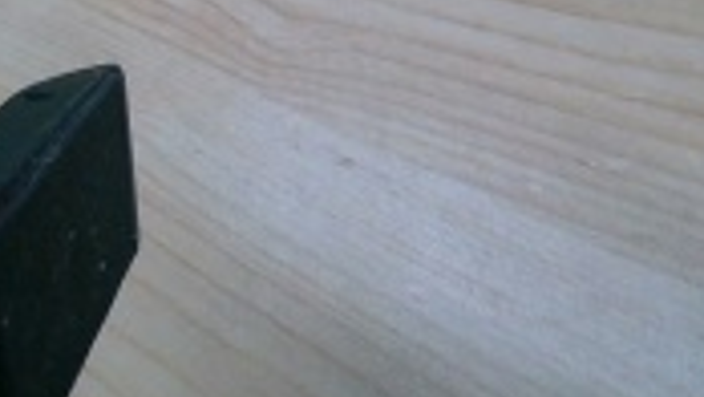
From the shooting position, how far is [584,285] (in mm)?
136

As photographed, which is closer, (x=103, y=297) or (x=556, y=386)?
(x=103, y=297)

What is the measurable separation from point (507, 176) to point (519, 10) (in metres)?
0.04

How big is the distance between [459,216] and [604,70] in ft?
0.13

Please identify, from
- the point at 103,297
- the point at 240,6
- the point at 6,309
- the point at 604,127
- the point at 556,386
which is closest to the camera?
the point at 6,309

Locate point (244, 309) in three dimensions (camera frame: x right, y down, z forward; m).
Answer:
(-0.016, 0.017, 0.139)

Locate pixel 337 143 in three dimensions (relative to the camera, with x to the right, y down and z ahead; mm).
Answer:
(-2, -10, 154)

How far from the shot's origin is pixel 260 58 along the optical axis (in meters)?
0.17

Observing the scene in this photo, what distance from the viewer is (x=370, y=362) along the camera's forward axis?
0.13 metres

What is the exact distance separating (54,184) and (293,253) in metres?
0.07

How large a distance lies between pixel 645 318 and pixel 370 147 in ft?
0.17

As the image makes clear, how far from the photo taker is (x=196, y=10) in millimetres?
174

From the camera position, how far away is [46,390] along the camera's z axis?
0.08 m

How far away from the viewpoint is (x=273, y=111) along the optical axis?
159 mm

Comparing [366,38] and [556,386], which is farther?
[366,38]

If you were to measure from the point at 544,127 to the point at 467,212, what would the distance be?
0.072ft

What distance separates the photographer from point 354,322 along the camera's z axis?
137 millimetres

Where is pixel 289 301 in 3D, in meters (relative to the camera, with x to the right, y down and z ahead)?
(-0.009, 0.016, 0.139)

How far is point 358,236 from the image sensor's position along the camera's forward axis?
14.4 centimetres

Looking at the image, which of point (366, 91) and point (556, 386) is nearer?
point (556, 386)

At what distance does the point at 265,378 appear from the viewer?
133 millimetres

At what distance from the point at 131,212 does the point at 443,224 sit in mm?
58

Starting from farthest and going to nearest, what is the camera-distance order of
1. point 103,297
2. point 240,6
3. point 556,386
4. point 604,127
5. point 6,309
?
point 240,6 > point 604,127 > point 556,386 > point 103,297 > point 6,309
